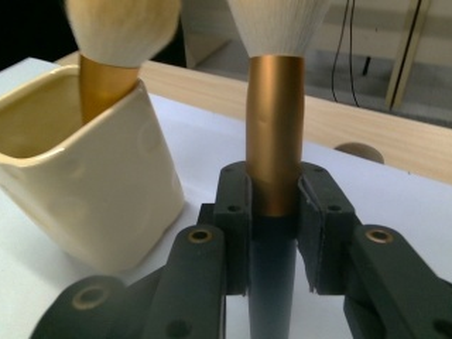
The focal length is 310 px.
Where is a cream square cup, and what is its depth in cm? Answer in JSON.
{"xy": [86, 175], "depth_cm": 14.9}
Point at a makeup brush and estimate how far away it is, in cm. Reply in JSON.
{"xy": [125, 30], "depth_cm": 13.2}
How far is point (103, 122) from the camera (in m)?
0.150
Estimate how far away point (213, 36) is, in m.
1.615
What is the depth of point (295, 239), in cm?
8.7
